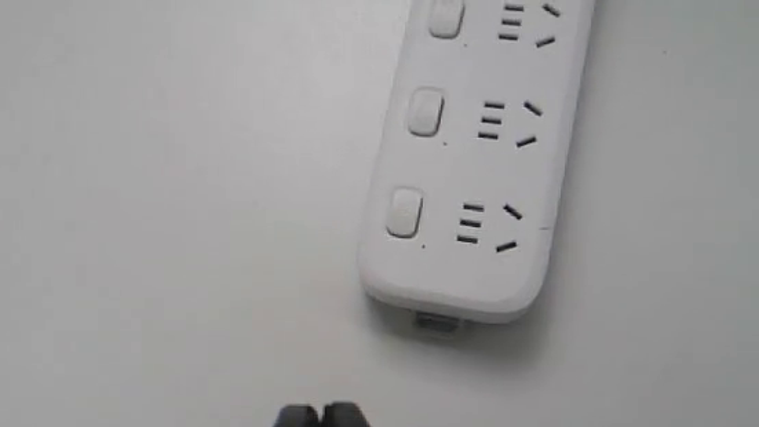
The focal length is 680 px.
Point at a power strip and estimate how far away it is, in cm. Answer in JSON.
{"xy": [463, 200], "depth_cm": 25.7}
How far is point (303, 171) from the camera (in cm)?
29.8
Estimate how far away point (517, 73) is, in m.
0.262
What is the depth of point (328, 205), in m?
0.293
